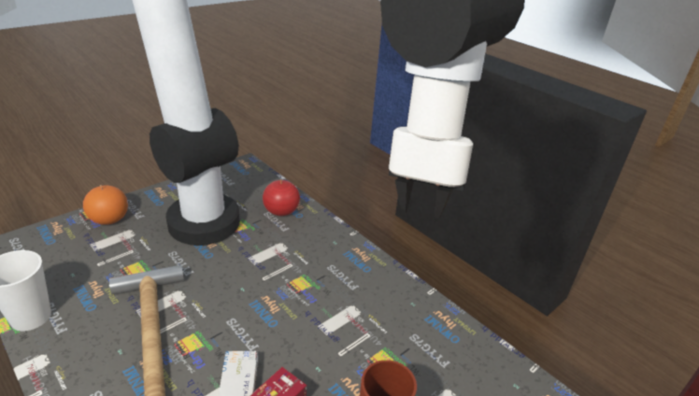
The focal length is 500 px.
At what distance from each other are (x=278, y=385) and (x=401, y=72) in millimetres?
2195

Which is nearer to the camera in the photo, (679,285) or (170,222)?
(170,222)

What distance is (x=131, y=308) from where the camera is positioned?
2.595 feet

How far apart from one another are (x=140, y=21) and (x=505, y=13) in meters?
0.55

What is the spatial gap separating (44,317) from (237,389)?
1.081 feet

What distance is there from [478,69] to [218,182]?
1.824ft

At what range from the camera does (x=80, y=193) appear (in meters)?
2.40

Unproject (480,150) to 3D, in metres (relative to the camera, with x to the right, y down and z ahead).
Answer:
(0.500, -0.180, 1.896)

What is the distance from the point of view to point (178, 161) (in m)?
0.82

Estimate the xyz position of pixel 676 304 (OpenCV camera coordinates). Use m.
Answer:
(1.334, 0.437, 2.028)

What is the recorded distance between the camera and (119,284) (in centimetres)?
80.1

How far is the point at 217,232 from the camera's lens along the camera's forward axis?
3.005 feet

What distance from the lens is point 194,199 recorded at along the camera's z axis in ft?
2.93

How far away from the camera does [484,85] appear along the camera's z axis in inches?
70.26

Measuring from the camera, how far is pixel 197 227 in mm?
912

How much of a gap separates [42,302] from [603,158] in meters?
1.51

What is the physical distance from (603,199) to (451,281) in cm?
67.0

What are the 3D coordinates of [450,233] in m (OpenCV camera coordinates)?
(0.441, 0.152, 2.167)

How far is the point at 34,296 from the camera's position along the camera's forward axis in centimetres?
71.8
